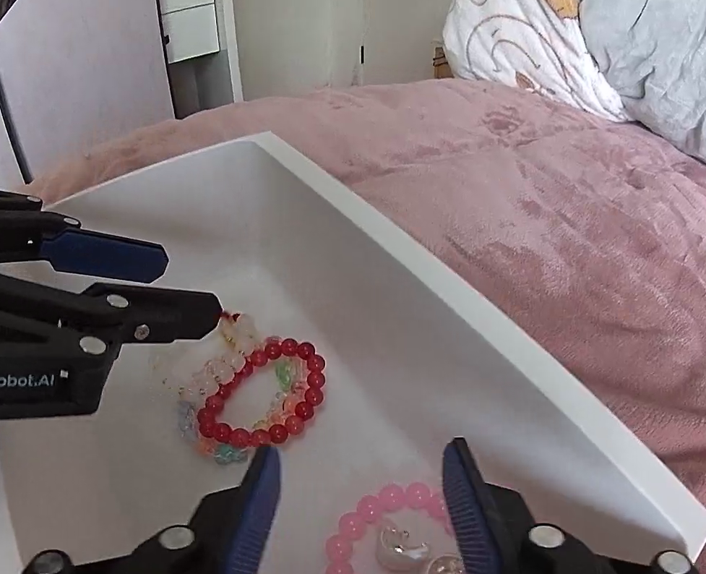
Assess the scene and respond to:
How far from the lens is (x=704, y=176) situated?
507 mm

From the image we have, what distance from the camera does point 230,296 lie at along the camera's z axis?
0.289 m

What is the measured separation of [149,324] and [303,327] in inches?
5.43

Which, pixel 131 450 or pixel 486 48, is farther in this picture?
pixel 486 48

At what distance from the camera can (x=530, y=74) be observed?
2.090 ft

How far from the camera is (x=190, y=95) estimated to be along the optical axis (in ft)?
5.835

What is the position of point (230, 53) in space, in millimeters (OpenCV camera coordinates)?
(-446, -863, 1426)

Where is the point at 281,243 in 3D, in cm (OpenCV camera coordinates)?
(-4.2, -2.6, 26.1)

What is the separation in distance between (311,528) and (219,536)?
122 millimetres

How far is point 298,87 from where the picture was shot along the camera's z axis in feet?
7.412

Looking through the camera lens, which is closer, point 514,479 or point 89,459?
point 514,479

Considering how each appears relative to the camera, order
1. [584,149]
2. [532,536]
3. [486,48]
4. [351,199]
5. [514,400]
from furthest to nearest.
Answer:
[486,48] → [584,149] → [351,199] → [514,400] → [532,536]

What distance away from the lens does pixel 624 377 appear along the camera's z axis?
0.248 metres

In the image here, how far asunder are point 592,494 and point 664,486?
24mm

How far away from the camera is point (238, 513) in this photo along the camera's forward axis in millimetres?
81

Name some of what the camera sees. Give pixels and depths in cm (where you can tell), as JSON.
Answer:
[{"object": "red bracelet", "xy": [258, 392]}, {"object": "earrings", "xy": [399, 546], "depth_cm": 17.0}, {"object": "tray", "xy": [437, 319], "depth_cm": 15.7}, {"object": "pink bracelet", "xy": [358, 554]}, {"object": "wardrobe", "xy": [81, 32], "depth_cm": 108.4}]

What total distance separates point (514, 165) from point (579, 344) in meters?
0.237

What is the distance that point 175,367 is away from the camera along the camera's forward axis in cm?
24.3
